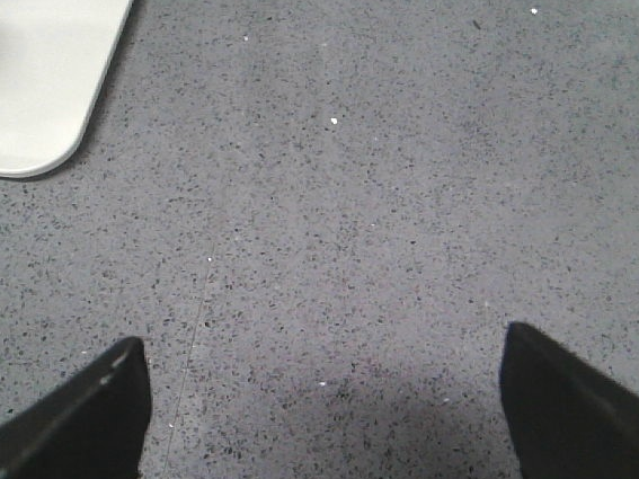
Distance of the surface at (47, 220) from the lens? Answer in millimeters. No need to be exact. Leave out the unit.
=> 328
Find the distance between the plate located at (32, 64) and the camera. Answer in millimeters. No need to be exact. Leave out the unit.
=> 380
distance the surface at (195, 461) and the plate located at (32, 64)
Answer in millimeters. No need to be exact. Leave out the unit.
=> 285
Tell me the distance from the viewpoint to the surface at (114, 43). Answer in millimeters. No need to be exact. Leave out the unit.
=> 385
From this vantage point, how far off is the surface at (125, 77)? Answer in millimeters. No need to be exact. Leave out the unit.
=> 382
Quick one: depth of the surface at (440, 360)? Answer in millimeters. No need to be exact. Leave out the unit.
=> 305
